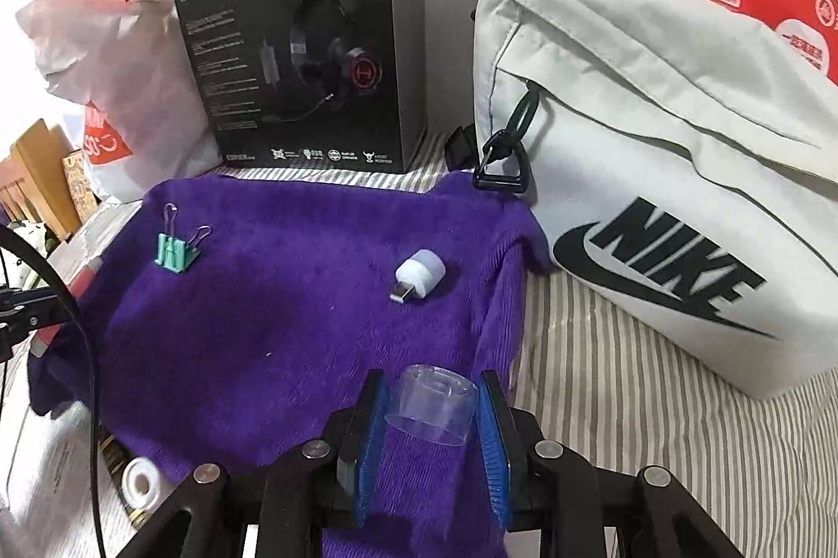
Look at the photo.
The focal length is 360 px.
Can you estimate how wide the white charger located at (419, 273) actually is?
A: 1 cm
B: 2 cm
B: 2 cm
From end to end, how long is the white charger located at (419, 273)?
4 cm.
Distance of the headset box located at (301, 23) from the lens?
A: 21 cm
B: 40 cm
A: 21 cm
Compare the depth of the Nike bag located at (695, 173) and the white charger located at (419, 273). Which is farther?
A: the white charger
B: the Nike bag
A: the white charger
